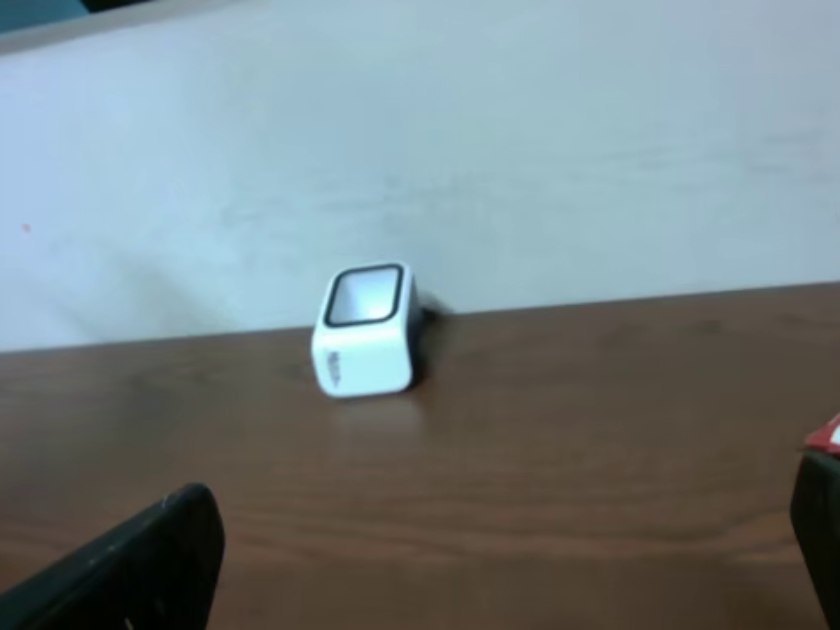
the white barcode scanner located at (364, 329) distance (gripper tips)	42.0 cm
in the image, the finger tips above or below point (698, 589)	above
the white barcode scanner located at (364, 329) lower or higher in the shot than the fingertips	higher
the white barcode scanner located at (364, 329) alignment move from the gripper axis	11.3 cm left, then 15.0 cm down
